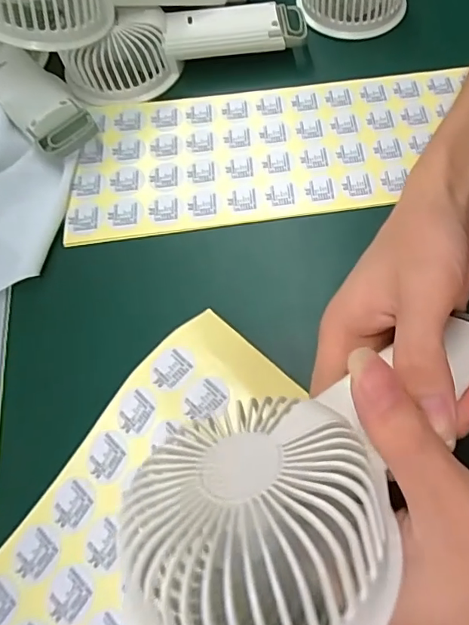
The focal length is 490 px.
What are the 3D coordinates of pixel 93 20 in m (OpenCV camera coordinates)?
(-0.092, -0.196, 0.320)

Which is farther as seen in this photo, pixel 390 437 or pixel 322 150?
pixel 322 150

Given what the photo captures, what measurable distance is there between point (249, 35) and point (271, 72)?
0.038m

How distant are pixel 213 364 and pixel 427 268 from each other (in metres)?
0.122

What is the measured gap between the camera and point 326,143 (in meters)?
0.325

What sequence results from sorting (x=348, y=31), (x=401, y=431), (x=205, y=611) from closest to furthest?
(x=205, y=611) → (x=401, y=431) → (x=348, y=31)

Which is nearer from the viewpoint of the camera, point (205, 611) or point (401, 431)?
point (205, 611)

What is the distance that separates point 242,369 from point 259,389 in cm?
1.5

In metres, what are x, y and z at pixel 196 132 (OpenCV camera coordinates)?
(-0.025, -0.130, 0.344)

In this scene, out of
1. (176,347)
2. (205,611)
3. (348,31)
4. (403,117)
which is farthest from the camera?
(348,31)

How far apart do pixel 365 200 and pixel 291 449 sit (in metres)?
0.193

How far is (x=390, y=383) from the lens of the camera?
0.541ft

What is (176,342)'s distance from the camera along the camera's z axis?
0.273 meters

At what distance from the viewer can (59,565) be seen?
0.264m

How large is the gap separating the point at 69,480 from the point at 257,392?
0.102m

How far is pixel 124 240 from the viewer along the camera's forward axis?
1.066 ft

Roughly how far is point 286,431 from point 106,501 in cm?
12.5

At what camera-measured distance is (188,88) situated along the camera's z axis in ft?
1.230

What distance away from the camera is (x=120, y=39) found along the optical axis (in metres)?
0.343

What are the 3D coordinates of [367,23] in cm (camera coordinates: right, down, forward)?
(10.6, -23.0, 34.8)

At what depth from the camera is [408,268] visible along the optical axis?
0.621ft

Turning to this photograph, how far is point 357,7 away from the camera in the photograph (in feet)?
1.129

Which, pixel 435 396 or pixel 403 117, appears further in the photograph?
pixel 403 117
